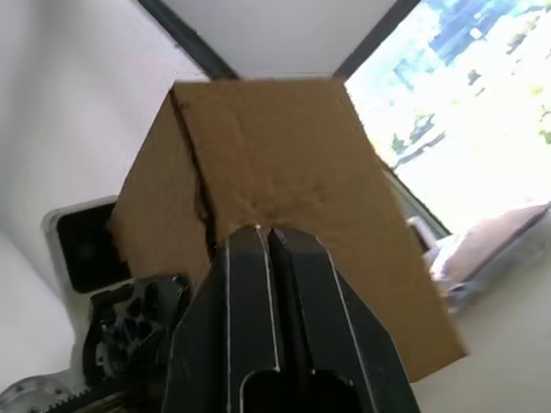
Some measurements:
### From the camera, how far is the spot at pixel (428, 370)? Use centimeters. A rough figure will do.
13

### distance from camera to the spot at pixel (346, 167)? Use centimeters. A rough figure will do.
14

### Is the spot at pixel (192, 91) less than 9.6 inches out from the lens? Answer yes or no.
Yes.

